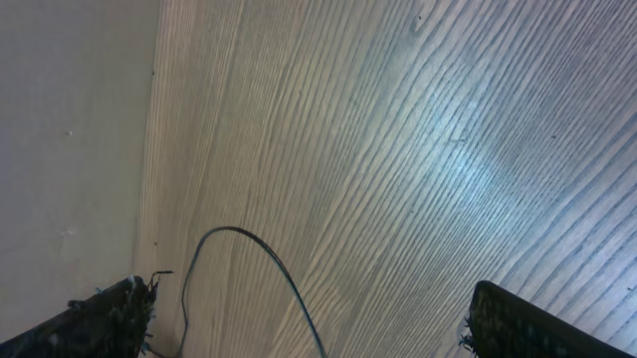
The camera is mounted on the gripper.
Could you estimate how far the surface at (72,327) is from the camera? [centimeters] 6.4cm
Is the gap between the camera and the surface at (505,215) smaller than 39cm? yes
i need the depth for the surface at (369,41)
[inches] 11.9in
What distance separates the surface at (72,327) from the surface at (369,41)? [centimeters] 30.3cm
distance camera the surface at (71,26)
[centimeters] 41.0cm
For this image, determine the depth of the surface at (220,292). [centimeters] 52.6cm
